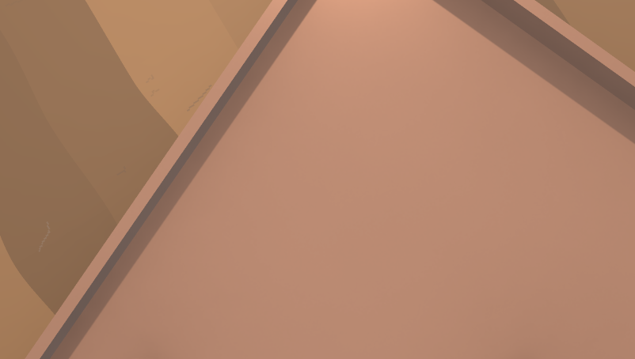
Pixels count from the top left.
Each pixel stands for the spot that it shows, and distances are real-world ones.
need distance the point at x=24, y=238 to the point at x=336, y=323
Reply in plain English.
Answer: Just about 3.7 in.
The point at x=24, y=238 is how far from the camera? Reply in plain English.
Answer: Approximately 5.8 in.
I need to know if the point at x=107, y=94 is closer than 10 in to the camera. Write 1 for yes and 0 for no.
Answer: 1
Give the depth of the point at x=117, y=213 relative to the camera. Reply in plain English.
Answer: I'd estimate 5.8 in.
Can you tell how far the point at x=424, y=187 is from the camera? Reply in plain English.
Answer: Around 5.7 in.
What distance separates the point at x=336, y=323 from the camera? Reply in plain English.
Answer: Looks like 5.8 in.
